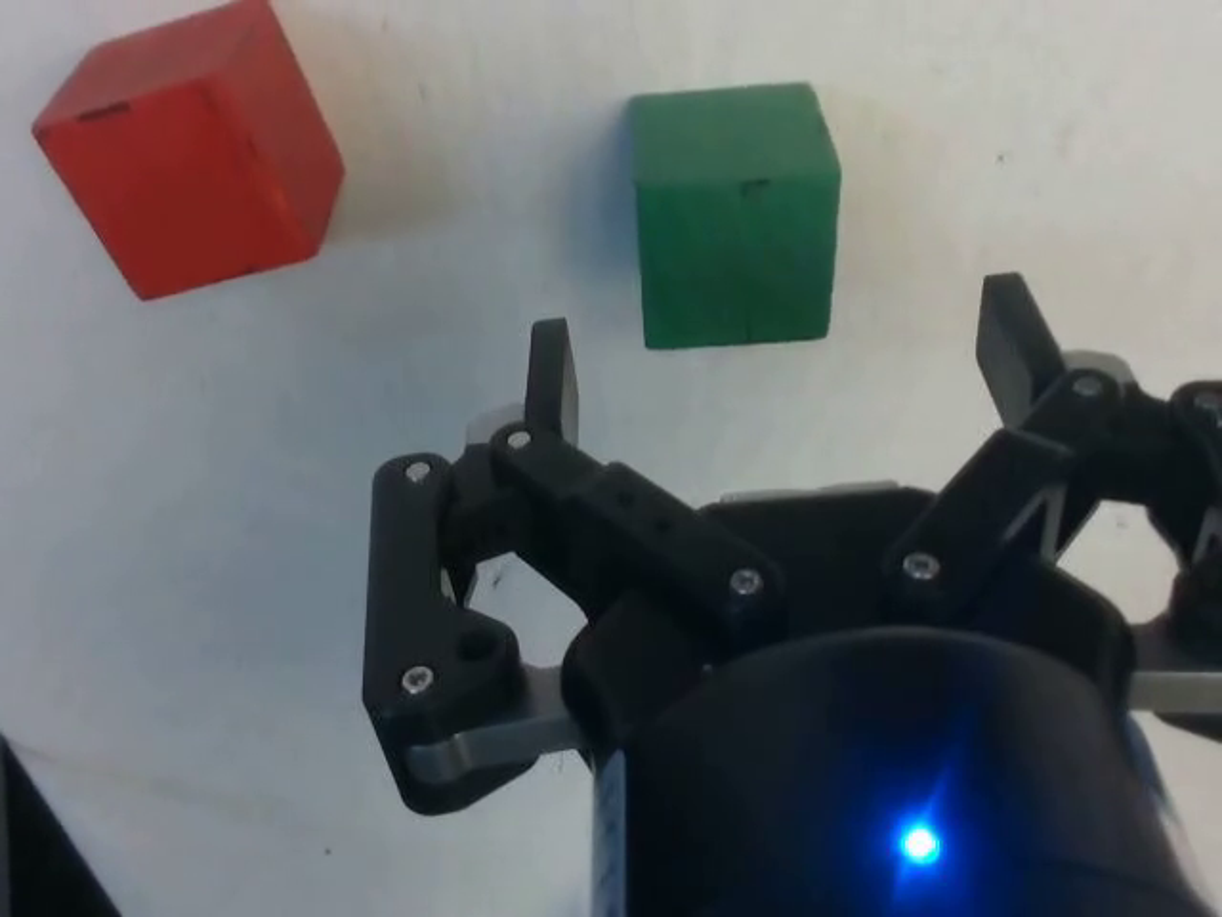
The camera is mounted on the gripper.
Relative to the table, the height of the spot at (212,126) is 5.2 cm.
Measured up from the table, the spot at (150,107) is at 5.2 cm.
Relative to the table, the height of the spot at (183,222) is 5.1 cm.
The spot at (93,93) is 4.0 cm above the table.
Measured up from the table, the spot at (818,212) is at 5.1 cm.
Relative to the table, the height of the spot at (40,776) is 0.0 cm.
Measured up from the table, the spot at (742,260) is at 5.0 cm.
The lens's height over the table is 30.1 cm.
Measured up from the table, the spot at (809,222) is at 5.1 cm.
